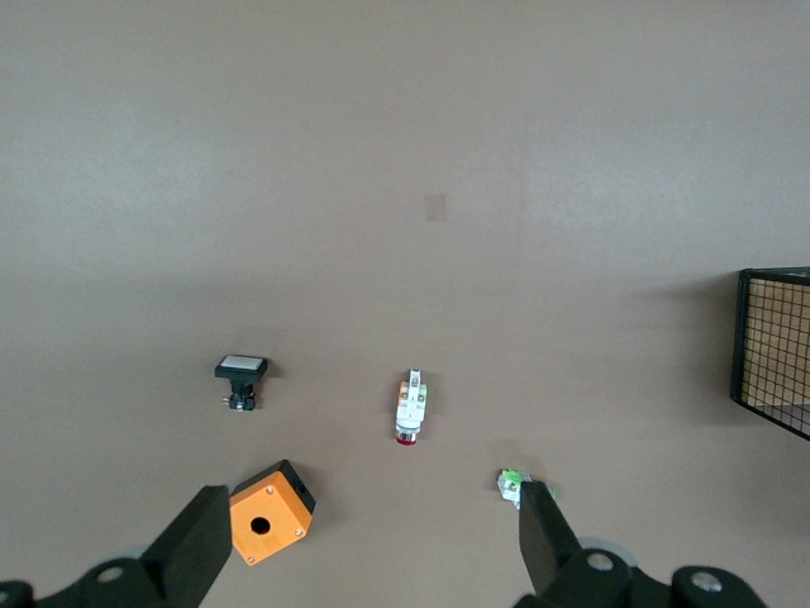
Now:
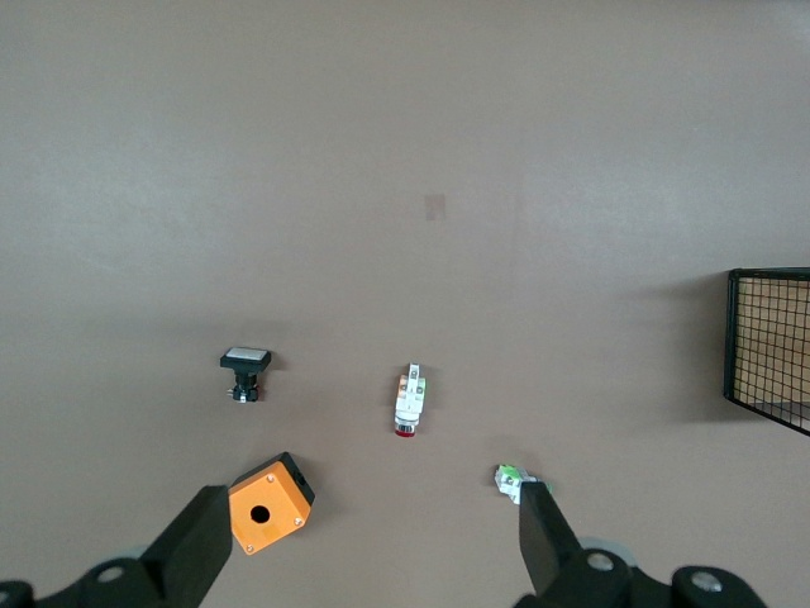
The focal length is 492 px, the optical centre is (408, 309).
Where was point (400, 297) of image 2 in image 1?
[400, 301]
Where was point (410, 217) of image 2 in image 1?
[409, 218]
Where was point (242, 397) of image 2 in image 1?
[238, 405]
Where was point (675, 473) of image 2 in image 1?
[679, 475]
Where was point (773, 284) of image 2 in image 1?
[784, 287]
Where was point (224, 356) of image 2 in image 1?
[219, 366]
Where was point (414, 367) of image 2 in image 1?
[415, 375]
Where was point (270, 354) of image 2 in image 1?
[266, 361]
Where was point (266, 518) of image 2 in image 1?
[266, 529]
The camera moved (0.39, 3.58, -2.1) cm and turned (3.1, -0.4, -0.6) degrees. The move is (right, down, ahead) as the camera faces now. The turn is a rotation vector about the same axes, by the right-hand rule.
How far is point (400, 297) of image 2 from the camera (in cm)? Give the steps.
Match in image 1: (400, 301)
Lens distortion: small
Without the rotation = (400, 301) rotated by (-3.1, 0.4, 0.6) degrees = (403, 328)
Shift in y = 328 − 297 = 31 px
Pixels from centre = 328 − 309 = 19 px
Depth = (focal length × move down − pixels from centre × move ahead) / shift = (492 × 3.58 − 19 × (-2.1)) / 31 = (1761.36 − (-39.9)) / 31 = 1801.26 / 31 = 58.1 cm
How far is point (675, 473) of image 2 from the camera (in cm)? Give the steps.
Match in image 1: (679, 475)
Lens distortion: small
Without the rotation = (679, 475) rotated by (-3.1, 0.4, 0.6) degrees = (687, 509)
Shift in y = 509 − 473 = 36 px
Pixels from centre = 509 − 309 = 200 px
Depth = (focal length × move down − pixels from centre × move ahead) / shift = (492 × 3.58 − 200 × (-2.1)) / 36 = (1761.36 − (-420)) / 36 = 2181.36 / 36 = 60.6 cm
